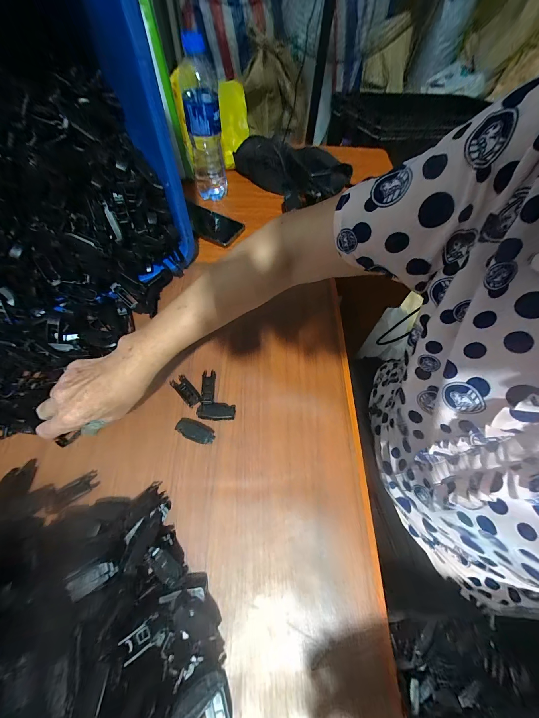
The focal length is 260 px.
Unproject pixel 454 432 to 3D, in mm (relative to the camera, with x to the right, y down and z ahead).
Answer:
(170, 68, 243)

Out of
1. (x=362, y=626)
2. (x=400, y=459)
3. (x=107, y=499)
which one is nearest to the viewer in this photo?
(x=362, y=626)

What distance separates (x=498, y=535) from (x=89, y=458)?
1.396ft

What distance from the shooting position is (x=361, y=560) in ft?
0.932

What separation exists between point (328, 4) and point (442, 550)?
83.53 inches

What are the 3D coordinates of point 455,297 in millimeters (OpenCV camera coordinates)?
(156, -52, 222)

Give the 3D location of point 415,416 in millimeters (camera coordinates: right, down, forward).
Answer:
(170, 67, 309)

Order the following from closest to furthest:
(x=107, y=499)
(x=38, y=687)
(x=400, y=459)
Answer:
1. (x=38, y=687)
2. (x=107, y=499)
3. (x=400, y=459)

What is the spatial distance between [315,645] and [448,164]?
42.2cm

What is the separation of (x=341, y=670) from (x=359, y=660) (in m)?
0.020

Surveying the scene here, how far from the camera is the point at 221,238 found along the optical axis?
0.693 meters

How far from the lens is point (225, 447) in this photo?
0.331m

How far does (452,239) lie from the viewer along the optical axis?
0.210m

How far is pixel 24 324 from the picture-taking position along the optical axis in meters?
0.367

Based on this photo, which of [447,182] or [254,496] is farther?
[254,496]

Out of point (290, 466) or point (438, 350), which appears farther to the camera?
point (290, 466)

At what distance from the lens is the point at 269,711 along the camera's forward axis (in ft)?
0.753

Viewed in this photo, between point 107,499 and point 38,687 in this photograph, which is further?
point 107,499

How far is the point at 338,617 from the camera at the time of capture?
0.262m

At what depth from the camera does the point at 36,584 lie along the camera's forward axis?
226 mm

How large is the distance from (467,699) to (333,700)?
58.1 cm

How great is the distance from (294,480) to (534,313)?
27.2cm

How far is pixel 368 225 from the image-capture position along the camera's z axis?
22.3cm
